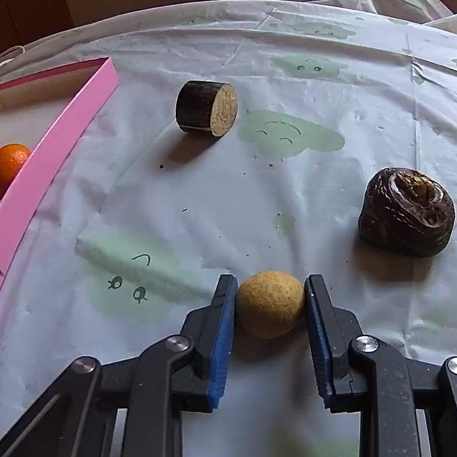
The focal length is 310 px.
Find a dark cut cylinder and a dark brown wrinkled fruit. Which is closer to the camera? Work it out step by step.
Dark cut cylinder: pixel (207, 107), depth ≈ 17.4 cm
Dark brown wrinkled fruit: pixel (407, 211), depth ≈ 12.4 cm
Depths: 12.4 < 17.4
Closer: dark brown wrinkled fruit
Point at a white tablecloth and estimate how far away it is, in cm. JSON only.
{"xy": [373, 102], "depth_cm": 21.4}
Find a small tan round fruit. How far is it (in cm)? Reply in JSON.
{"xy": [270, 304], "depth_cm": 10.6}
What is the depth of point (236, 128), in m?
0.201
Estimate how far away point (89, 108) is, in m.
0.216
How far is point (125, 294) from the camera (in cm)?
12.8
